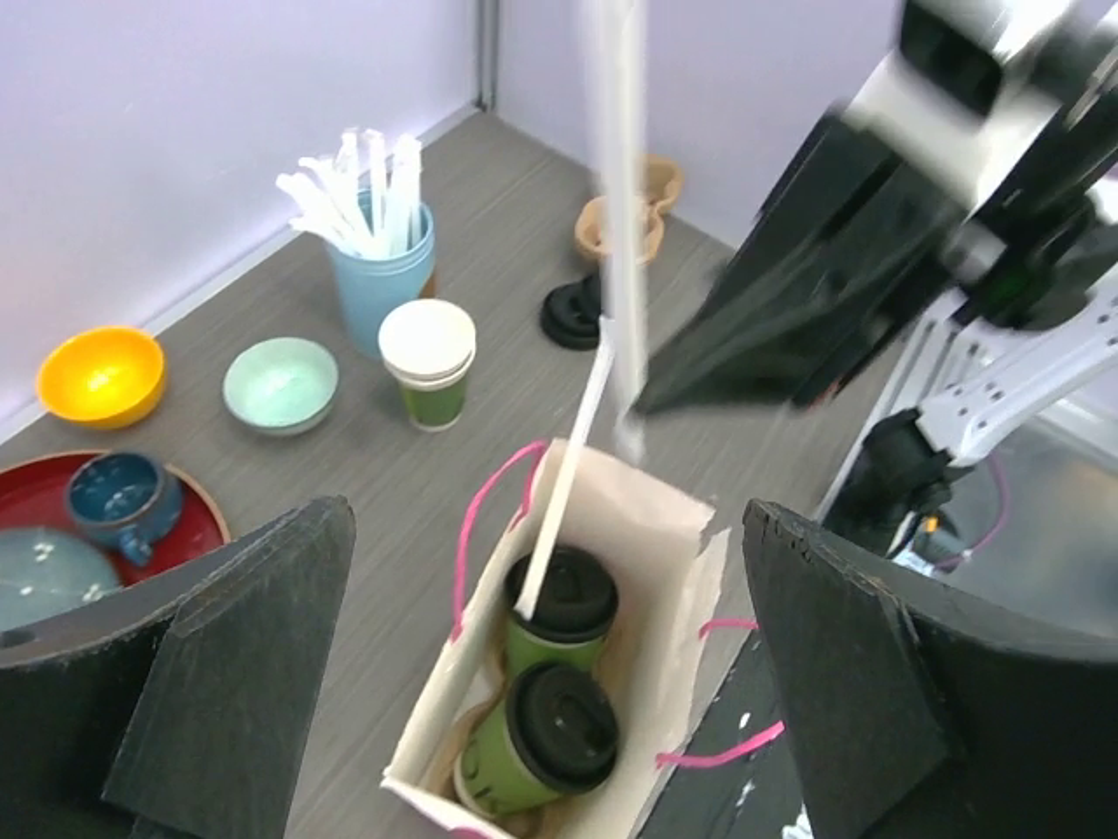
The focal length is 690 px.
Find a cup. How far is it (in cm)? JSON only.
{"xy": [545, 747], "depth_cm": 43.9}
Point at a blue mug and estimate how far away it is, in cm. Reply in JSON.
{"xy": [123, 497], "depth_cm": 63.3}
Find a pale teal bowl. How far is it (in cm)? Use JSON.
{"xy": [282, 383], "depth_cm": 71.3}
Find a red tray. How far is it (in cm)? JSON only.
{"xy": [32, 488], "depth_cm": 64.3}
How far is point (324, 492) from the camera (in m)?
0.683
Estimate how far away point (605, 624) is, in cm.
50.1
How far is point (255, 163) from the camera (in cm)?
80.1
